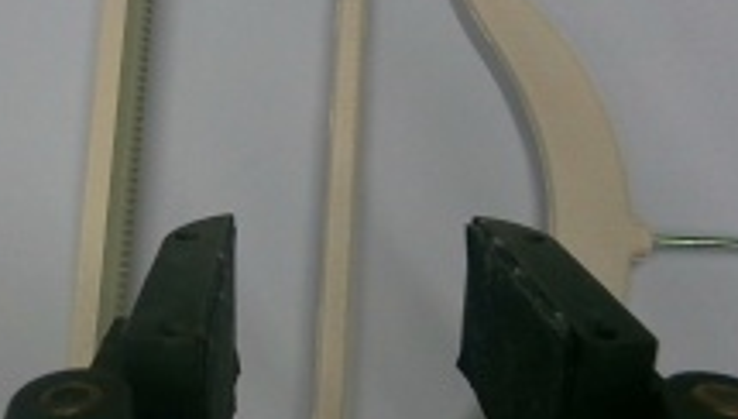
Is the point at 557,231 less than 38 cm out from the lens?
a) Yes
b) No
a) Yes
